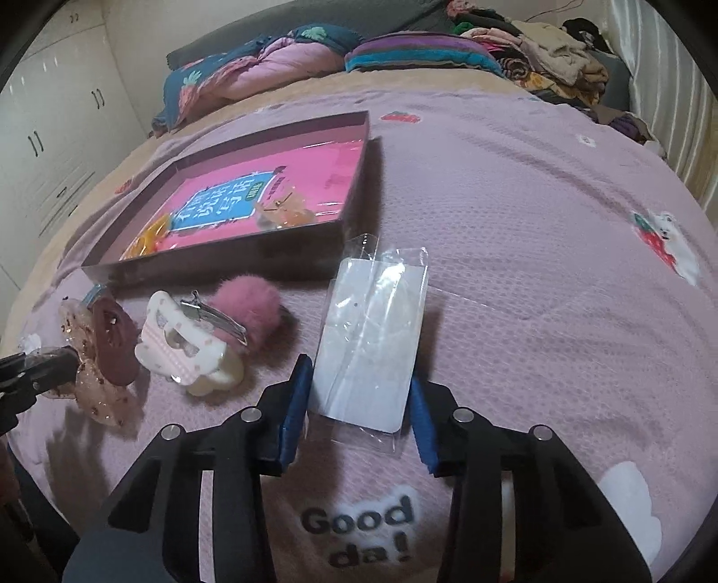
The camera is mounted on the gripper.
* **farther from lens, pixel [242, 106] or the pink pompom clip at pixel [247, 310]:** pixel [242, 106]
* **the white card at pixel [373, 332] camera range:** 11.2 cm
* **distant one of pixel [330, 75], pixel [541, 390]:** pixel [330, 75]
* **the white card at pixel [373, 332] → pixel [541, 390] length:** 8.1 cm
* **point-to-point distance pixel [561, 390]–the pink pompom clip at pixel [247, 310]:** 14.9 cm
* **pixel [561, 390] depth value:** 9.3 cm
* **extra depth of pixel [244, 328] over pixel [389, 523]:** 4.0 cm
